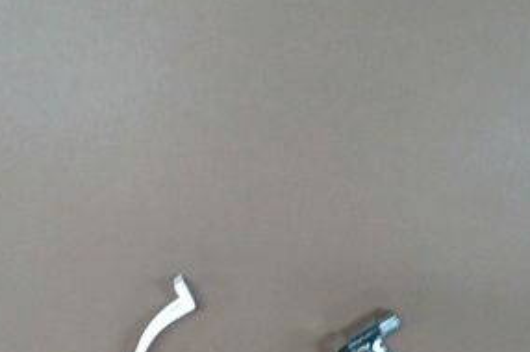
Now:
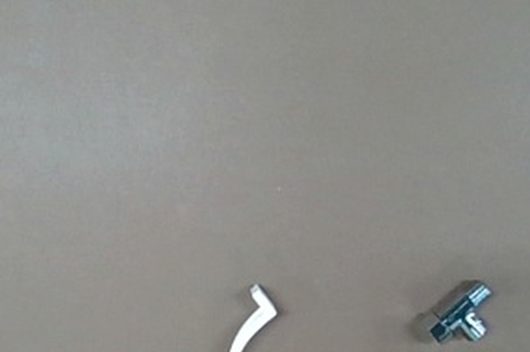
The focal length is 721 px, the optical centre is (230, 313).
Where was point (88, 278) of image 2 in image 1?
[11, 237]
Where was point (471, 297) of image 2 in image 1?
[381, 325]
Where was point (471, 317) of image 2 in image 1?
[378, 344]
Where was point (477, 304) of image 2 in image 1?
[385, 333]
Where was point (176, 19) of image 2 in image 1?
out of view
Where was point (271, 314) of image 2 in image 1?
[189, 306]
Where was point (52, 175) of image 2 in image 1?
out of view
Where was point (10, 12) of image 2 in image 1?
out of view
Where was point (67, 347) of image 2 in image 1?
out of view
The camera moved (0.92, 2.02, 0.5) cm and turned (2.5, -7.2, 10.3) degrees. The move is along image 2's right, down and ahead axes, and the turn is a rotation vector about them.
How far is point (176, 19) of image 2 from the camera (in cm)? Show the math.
In image 1: out of view, so can't triangulate
Estimated depth ≈ 57.7 cm
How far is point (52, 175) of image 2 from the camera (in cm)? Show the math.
In image 1: out of view, so can't triangulate
Estimated depth ≈ 60.7 cm
